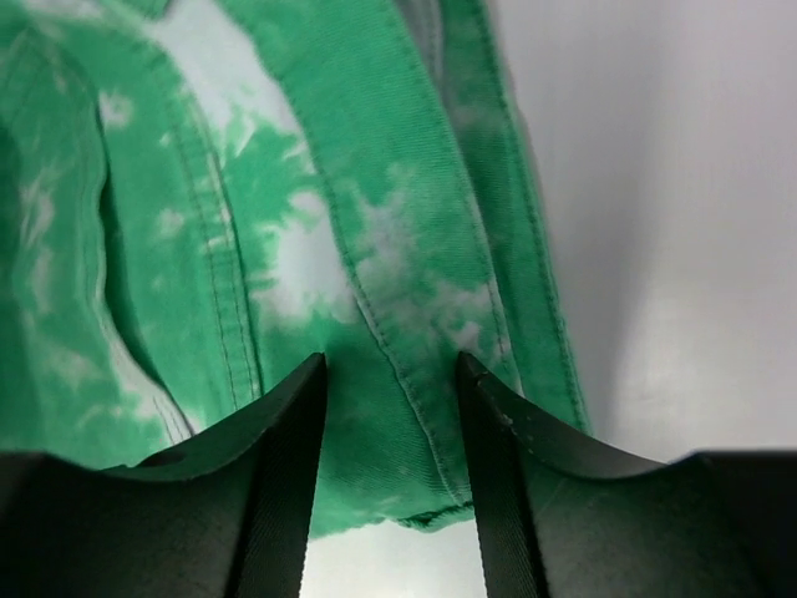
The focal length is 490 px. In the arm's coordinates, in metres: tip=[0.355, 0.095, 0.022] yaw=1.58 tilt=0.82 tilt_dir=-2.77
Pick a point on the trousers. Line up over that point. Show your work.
Trousers: at (374, 249)
Spot straight below the gripper: (389, 368)
Gap right in the picture ≈ -0.002 m
Gap up in the picture ≈ 0.036 m
Picture right, in the arm's axes = (cos(yaw), sin(yaw)) = (cos(1.58), sin(1.58)) = (-0.009, 1.000)
Picture up, in the arm's axes = (-sin(yaw), cos(yaw)) = (-1.000, -0.009)
Move = gap right * picture right + gap up * picture up = -0.002 * (-0.009, 1.000) + 0.036 * (-1.000, -0.009) = (-0.036, -0.002) m
New position = tip + move = (0.355, 0.095) + (-0.036, -0.002) = (0.319, 0.093) m
Distance to move = sqrt((-0.036)^2 + (-0.002)^2) = 0.036 m
Already lined up (within 0.02 m)? 0.036 >= 0.02, so no
